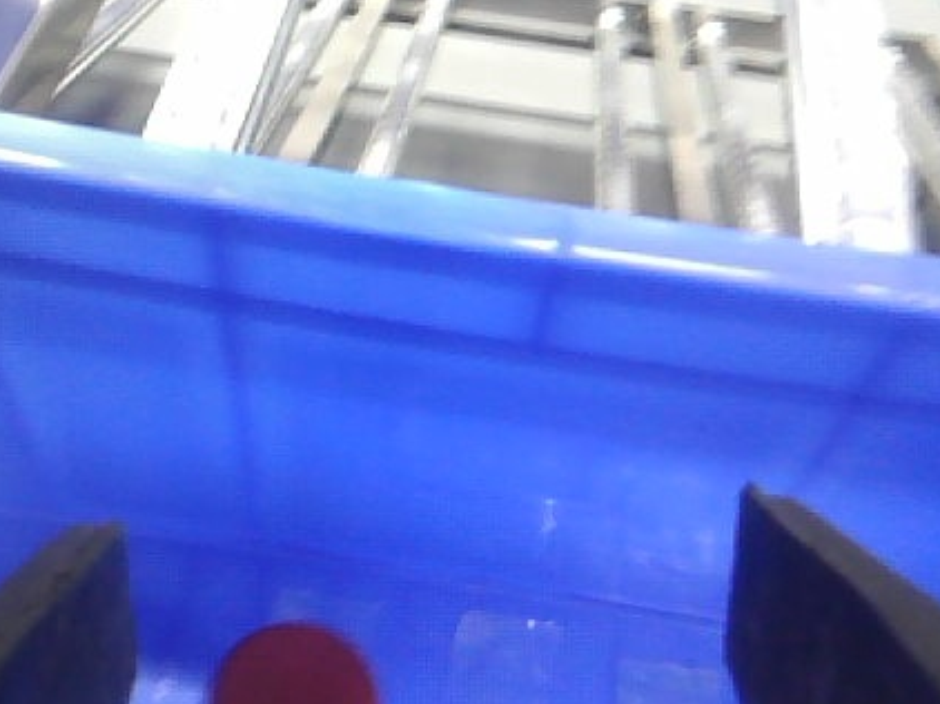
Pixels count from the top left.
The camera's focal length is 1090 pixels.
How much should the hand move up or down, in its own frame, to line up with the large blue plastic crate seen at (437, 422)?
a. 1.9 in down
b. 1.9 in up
a. 1.9 in down
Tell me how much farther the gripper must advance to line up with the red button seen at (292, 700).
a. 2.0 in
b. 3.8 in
b. 3.8 in
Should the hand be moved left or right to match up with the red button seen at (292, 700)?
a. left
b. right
a. left
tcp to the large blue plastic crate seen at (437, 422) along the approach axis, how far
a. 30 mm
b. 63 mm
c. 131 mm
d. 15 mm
c. 131 mm
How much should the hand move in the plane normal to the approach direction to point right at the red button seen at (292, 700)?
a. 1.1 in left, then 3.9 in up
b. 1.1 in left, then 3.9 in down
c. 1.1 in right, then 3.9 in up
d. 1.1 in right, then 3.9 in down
b. 1.1 in left, then 3.9 in down
